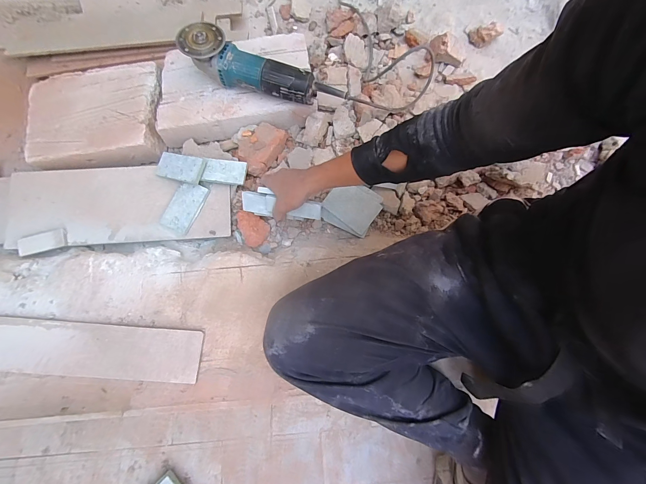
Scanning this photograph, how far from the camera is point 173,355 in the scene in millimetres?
476

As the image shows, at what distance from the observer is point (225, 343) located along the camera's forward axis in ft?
1.615

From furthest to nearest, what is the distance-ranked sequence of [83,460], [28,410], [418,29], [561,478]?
[418,29]
[83,460]
[28,410]
[561,478]

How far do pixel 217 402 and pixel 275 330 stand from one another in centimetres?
22.3

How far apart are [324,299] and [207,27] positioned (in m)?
0.564

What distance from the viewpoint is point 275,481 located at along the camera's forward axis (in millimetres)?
580

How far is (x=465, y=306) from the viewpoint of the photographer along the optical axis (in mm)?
358

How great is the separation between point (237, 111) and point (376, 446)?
748 mm

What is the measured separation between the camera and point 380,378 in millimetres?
373

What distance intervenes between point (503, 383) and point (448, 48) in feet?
2.305

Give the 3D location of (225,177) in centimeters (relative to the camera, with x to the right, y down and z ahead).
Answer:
(-19.1, -12.7, 57.1)

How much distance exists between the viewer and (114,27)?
2.259 feet

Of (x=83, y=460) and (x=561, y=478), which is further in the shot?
(x=83, y=460)

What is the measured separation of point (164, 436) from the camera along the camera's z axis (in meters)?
0.599

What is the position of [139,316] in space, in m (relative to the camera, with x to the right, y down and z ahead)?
(-0.312, 0.128, 0.496)

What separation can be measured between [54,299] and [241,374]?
0.350m

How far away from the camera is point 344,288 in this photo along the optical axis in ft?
1.175

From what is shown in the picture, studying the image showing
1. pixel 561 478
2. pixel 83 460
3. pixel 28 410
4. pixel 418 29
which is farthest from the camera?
pixel 418 29

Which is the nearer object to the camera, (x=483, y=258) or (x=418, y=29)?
(x=483, y=258)

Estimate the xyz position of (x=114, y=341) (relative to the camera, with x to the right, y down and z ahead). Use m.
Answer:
(-0.343, 0.164, 0.480)

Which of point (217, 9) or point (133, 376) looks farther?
point (217, 9)

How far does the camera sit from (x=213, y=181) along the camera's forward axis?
573mm

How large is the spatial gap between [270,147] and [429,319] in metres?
0.449
